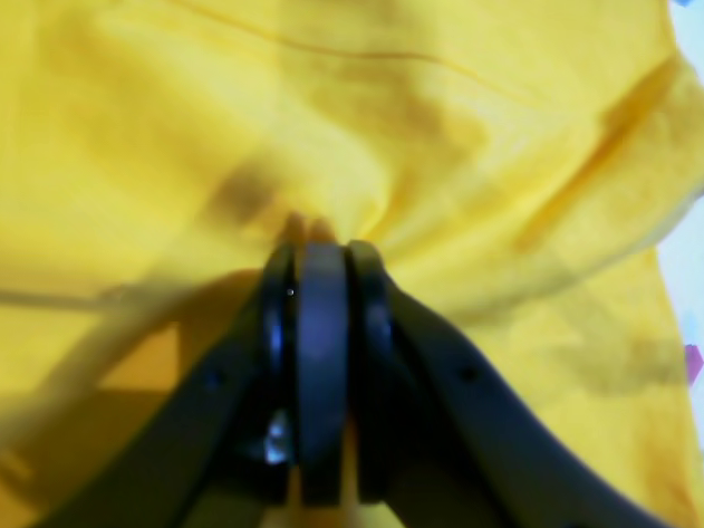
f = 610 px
Input: From where the camera sits, does the spot at pixel 671,335 lie nearer than the spot at pixel 18,27? (Y/N)
Output: N
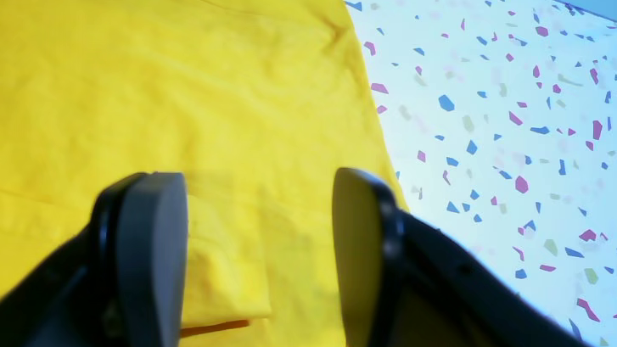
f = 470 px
Input: From where the camera sits, does the spot at pixel 323,167 lie nearer than the spot at pixel 114,92? (Y/N)
Output: N
